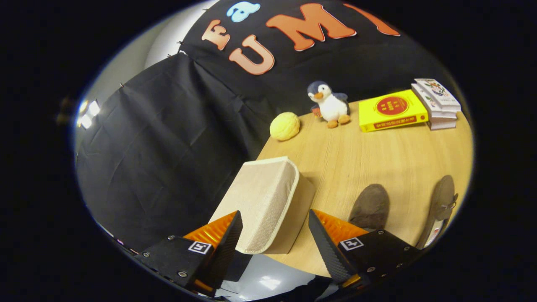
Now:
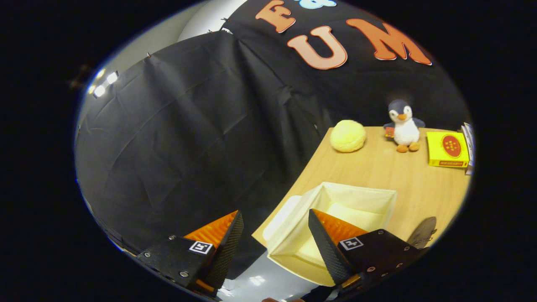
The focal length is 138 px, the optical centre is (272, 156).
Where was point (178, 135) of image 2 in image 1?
[156, 151]
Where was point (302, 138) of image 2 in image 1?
[261, 137]
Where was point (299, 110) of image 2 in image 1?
[252, 114]
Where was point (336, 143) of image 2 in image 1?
[273, 134]
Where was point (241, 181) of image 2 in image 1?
[213, 182]
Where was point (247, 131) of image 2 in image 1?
[209, 139]
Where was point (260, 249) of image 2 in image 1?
hidden
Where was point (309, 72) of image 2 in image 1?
[252, 80]
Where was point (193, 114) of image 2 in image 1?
[164, 132]
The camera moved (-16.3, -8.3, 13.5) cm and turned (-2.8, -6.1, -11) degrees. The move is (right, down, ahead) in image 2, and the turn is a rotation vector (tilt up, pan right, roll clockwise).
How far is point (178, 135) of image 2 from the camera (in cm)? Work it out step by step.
Match in image 1: (156, 151)
Lens distortion: too large to triangulate
Estimated depth: about 60.2 cm
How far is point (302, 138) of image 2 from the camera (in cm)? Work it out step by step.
Match in image 1: (261, 137)
Lens distortion: small
Without the rotation = (261, 137) rotated by (2.8, 6.1, 11) degrees = (280, 130)
Disparity in x = 280 - 302 = -22 px
Pixels from centre = 280 - 272 = 8 px
Depth = (focal length * move right - pixels from centre * move ahead) / disparity = (138 * (-16.3) - 8 * 13.5) / (-22) = (-2249.4 - 108) / (-22) = -2357.4 / (-22) = 107.2 cm
